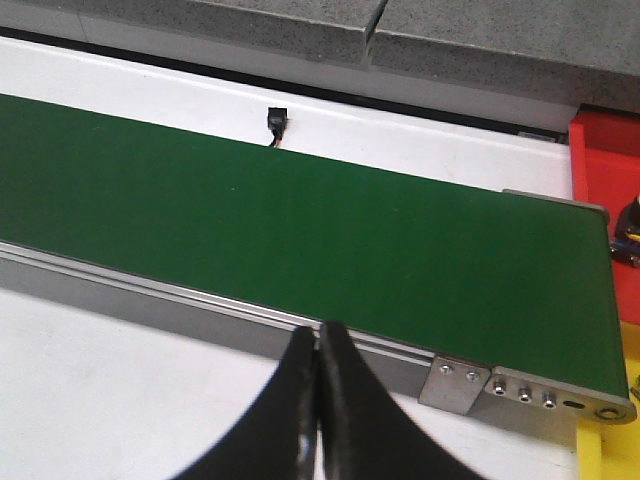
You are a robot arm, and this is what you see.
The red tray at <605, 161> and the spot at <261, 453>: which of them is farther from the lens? I think the red tray at <605, 161>.
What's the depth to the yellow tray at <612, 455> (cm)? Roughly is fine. Roughly 32 cm from the viewpoint.
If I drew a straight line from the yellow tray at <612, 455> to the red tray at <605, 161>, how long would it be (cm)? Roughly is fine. ~30 cm
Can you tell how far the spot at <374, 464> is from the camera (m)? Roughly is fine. It's about 0.06 m away.
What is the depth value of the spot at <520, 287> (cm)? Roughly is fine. That's 33 cm.
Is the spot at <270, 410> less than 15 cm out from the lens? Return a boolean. True
